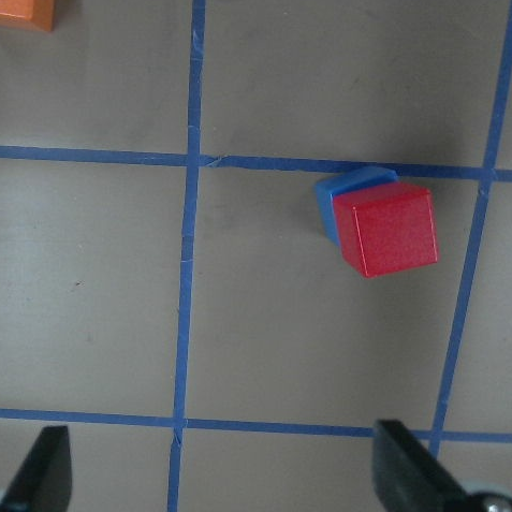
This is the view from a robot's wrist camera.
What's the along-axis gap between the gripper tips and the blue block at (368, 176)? 21.3 centimetres
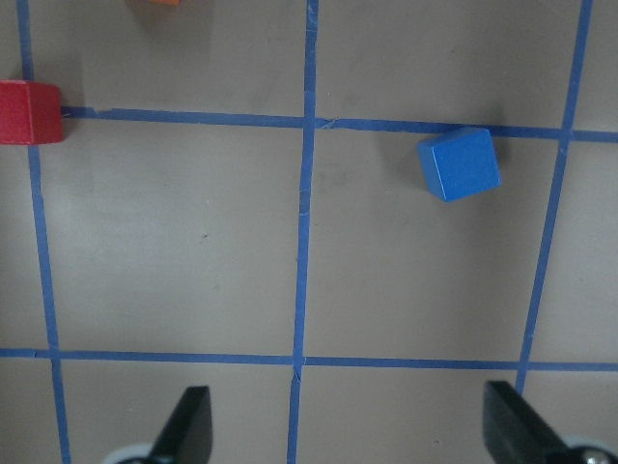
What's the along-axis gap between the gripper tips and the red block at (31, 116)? 20.4 centimetres
